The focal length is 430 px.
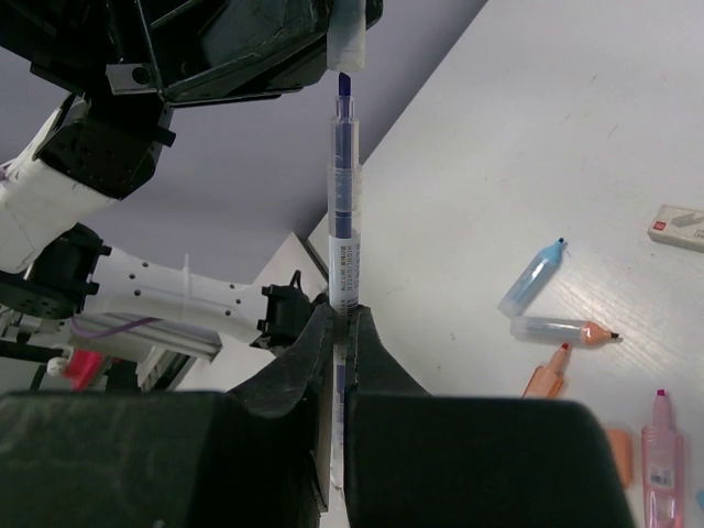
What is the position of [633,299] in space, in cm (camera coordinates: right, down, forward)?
(25.4, 3.6, 40.0)

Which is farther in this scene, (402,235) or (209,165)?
(209,165)

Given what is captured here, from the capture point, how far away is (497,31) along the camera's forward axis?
27.02 inches

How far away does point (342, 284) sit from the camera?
13.8cm

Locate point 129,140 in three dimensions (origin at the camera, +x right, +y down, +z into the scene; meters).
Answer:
(-0.144, -0.075, 0.265)

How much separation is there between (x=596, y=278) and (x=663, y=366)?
3.98 inches

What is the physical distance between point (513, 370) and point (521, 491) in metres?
0.460

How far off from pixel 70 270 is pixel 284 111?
43.6 centimetres

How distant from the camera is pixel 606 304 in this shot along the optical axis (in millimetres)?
414

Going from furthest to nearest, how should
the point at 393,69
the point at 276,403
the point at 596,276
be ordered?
the point at 393,69
the point at 596,276
the point at 276,403

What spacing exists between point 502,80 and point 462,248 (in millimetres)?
271

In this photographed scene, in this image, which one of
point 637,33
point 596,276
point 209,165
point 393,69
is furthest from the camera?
point 393,69

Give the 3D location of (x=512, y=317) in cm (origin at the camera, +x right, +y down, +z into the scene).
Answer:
(16.5, 6.2, 47.4)

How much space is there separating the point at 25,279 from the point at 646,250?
0.592 meters

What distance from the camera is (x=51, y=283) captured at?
41.9cm

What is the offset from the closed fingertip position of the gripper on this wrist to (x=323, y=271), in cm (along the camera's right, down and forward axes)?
(-6.0, -0.1, 60.3)

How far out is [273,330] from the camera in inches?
20.85

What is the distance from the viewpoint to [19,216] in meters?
0.334

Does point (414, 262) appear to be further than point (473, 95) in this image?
No

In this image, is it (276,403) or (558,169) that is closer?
(276,403)

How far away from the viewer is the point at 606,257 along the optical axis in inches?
16.99

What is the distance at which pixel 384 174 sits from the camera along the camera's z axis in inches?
29.31

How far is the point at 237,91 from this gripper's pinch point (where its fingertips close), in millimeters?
94

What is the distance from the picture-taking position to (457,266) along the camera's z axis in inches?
22.00

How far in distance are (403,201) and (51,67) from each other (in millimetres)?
511

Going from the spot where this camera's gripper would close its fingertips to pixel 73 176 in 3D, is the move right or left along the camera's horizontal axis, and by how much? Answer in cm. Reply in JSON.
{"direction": "left", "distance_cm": 18.9}

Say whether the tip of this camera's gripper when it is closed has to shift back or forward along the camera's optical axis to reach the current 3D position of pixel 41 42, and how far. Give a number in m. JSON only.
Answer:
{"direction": "forward", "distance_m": 0.063}
